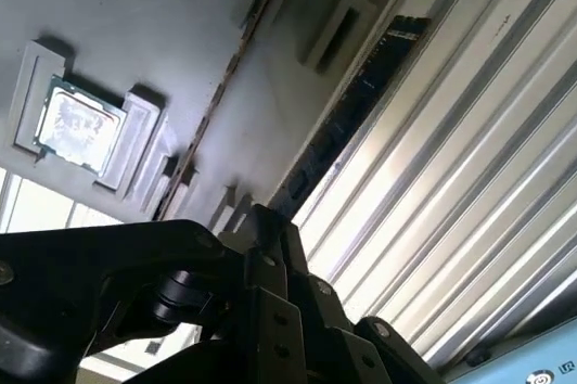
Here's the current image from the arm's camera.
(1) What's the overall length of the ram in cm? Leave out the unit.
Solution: 7.6
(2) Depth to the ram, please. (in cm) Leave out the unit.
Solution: 14.1
